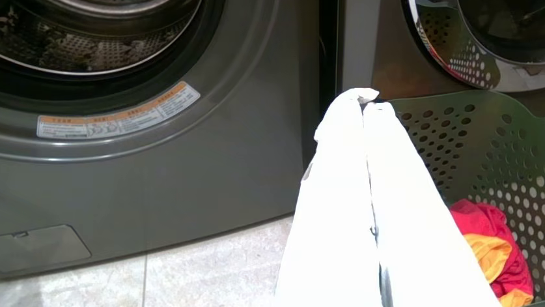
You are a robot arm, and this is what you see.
What's the distance from my viewpoint to pixel 36,153? I need it in centimetres. -> 68.2cm
am i right that pixel 69,274 is further from camera than pixel 284,86 -> Yes
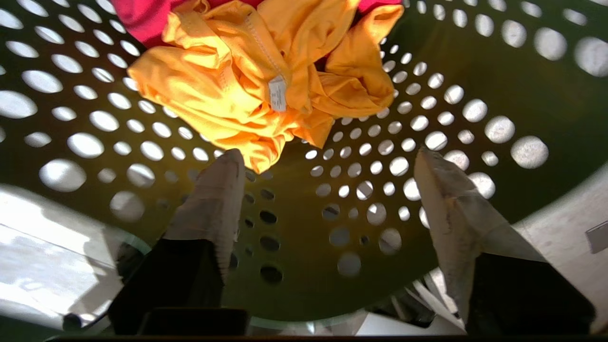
What's the distance from my viewpoint to pixel 46,146? I need it in centimetres. -> 18.6cm
am i right that pixel 113,176 is further from camera than pixel 137,123 -> No
